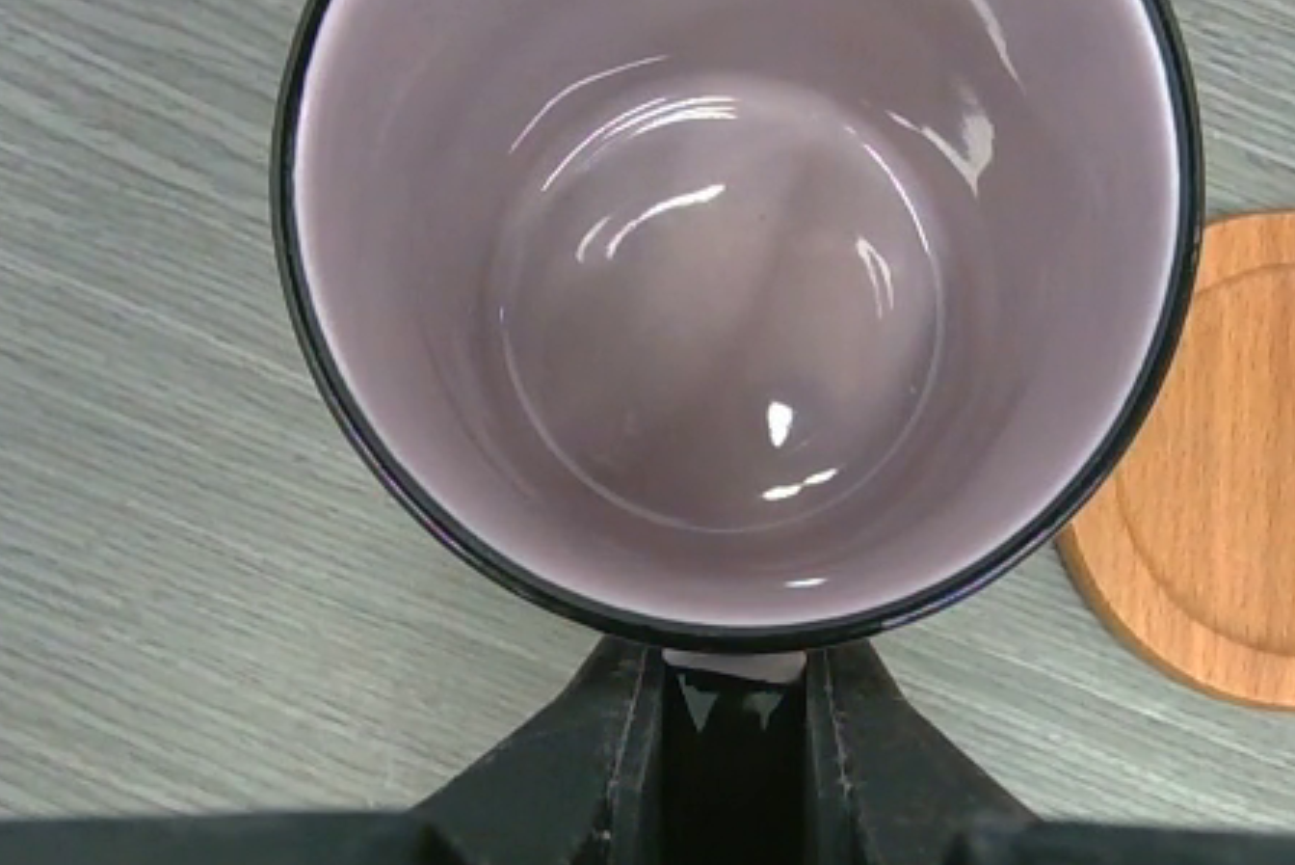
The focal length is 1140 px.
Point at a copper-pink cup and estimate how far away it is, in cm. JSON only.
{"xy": [738, 148], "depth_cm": 13.9}
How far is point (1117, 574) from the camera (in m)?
0.198
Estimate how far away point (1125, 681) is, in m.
0.204
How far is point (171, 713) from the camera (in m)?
0.199
